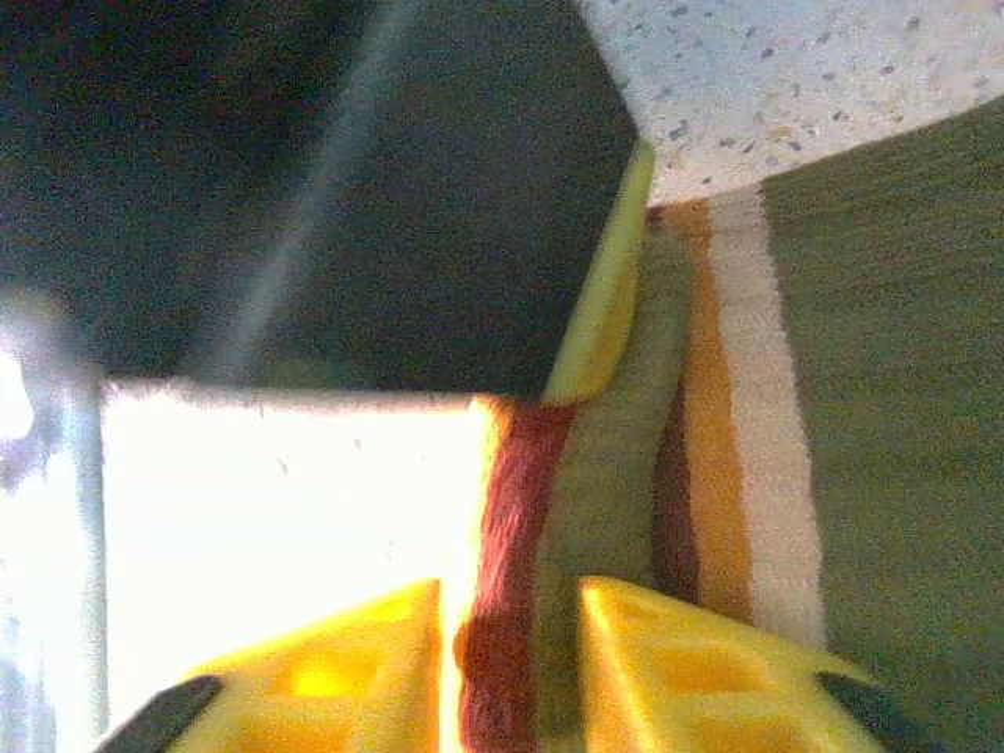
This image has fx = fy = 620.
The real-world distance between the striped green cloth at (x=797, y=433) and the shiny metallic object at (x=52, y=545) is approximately 24.3 centimeters.
